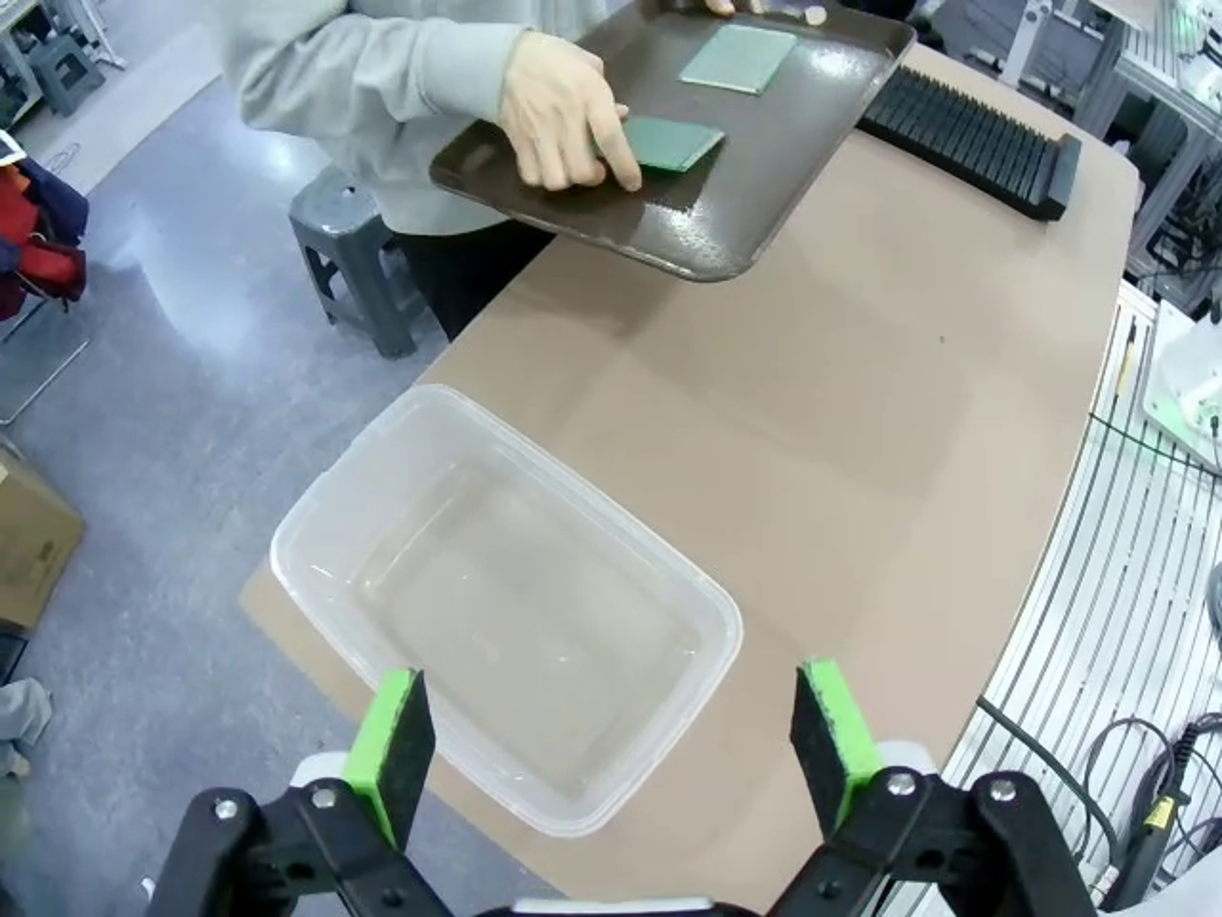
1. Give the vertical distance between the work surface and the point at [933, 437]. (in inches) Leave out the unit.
0
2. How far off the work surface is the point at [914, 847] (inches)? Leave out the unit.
18
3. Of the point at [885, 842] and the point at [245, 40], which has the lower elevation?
point at [245, 40]
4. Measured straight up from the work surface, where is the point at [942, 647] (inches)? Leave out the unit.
0
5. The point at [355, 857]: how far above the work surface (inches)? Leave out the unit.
18
